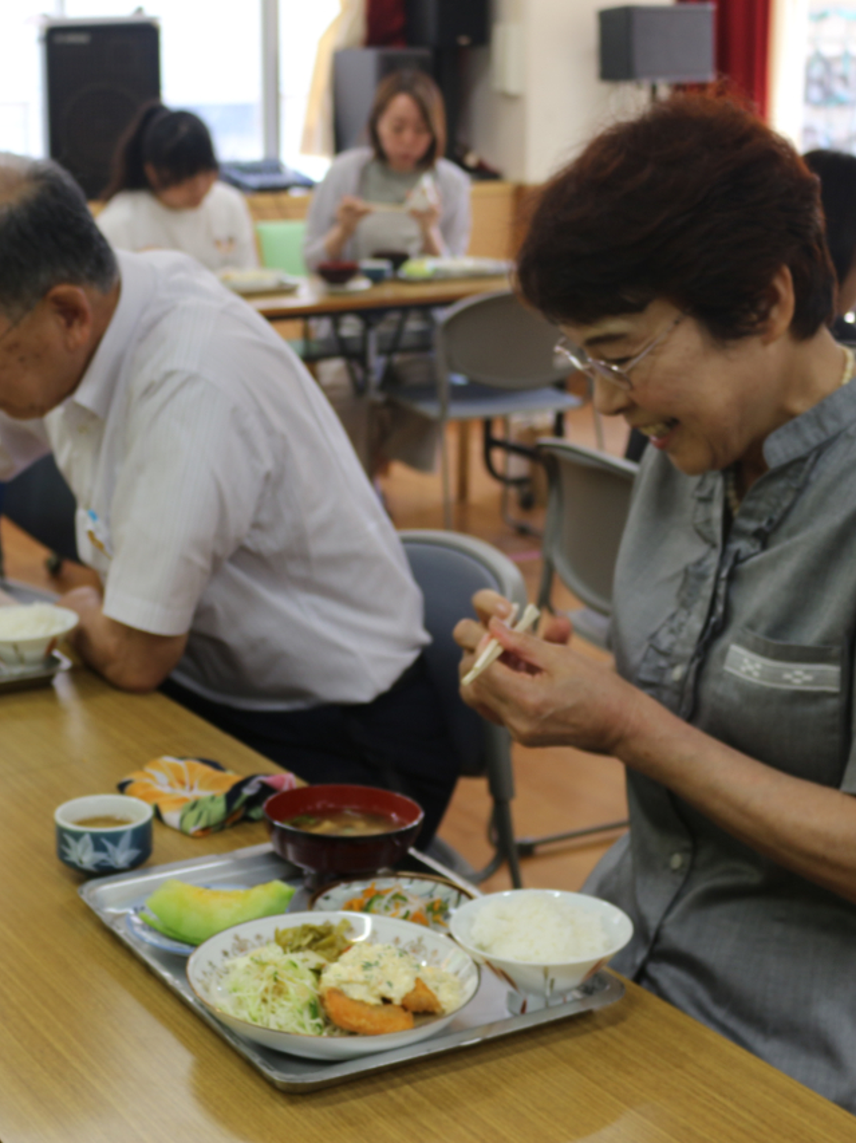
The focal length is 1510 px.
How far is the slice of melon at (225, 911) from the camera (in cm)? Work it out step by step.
Endpoints: (144, 911), (284, 912)
True span ≈ 10.7 cm
Span in pixels = √((284 − 144)² + (912 − 911)²) = 140 px
Distance = focal length × true span / span in pixels = 1510 × 10.7 / 140 = 115.4 cm
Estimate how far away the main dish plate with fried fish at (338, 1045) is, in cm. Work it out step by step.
Endpoints: (189, 983), (479, 983)
True span ≈ 20.7 cm
Span in pixels = 479 − 189 = 290 px
Distance = focal length × true span / span in pixels = 1510 × 20.7 / 290 = 107.8 cm
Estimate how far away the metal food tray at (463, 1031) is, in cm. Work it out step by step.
Endpoints: (81, 888), (623, 993)
True span ≈ 39.7 cm
Span in pixels = √((623 − 81)² + (993 − 888)²) = 552 px
Distance = focal length × true span / span in pixels = 1510 × 39.7 / 552 = 108.6 cm
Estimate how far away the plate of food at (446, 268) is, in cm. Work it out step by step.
Endpoints: (397, 270), (510, 263)
True span ≈ 38.8 cm
Span in pixels = √((510 − 397)² + (270 − 263)²) = 113 px
Distance = focal length × true span / span in pixels = 1510 × 38.8 / 113 = 518.5 cm
